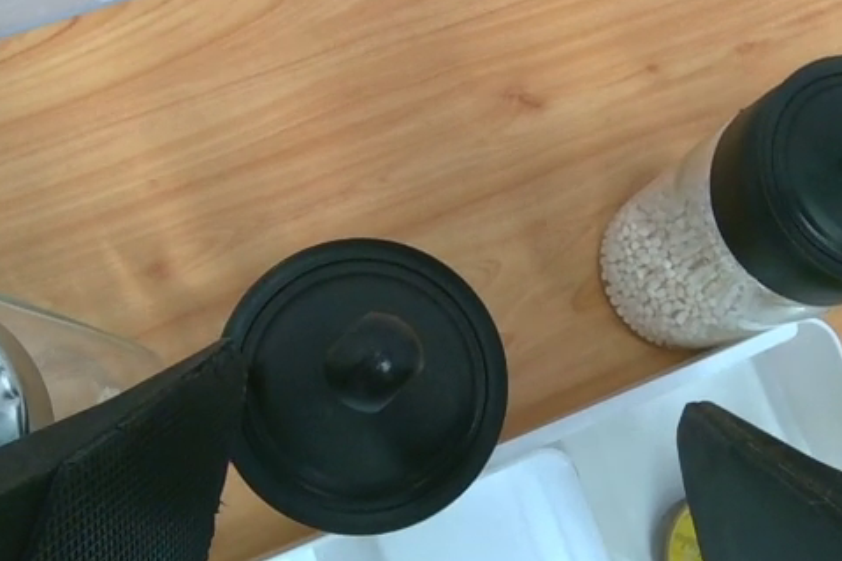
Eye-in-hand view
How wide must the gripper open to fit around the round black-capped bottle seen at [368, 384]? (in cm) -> Roughly 5.3 cm
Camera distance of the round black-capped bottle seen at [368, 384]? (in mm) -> Roughly 120 mm
